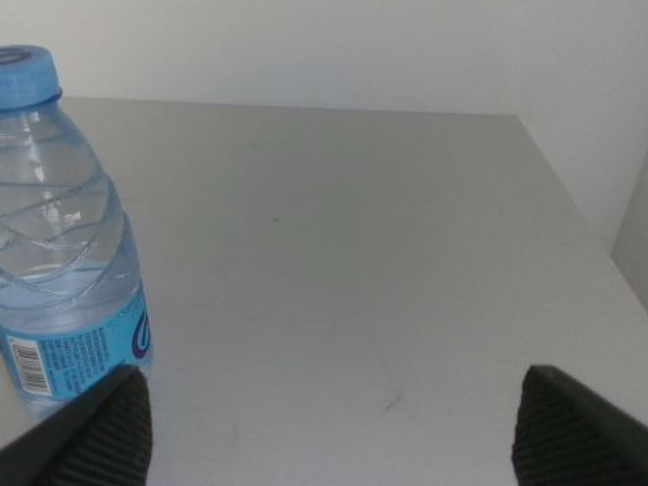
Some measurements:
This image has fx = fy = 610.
Estimate the camera's range to the spot at pixel (19, 146). Report lengths in centimeters. Leave out the unit.
Answer:
21.1
Could you work out the distance between the spot at pixel (250, 220) and the spot at pixel (621, 261), in centimeters? Leave out the unit.
Answer:
47.5
Check which of the spot at pixel (250, 220) and the spot at pixel (2, 431) is farther from the camera.
Answer:
spot at pixel (250, 220)
What is the direct line distance between the spot at pixel (105, 459) and the spot at pixel (19, 146), in centimeters? Leave out the unit.
Answer:
15.3
does the spot at pixel (8, 415) sit further than 59 cm away from the lens
Reply YES or NO.
Answer:
NO.
Which has the larger depth value, the spot at pixel (621, 261) or the spot at pixel (105, 459)?
Answer:
spot at pixel (621, 261)
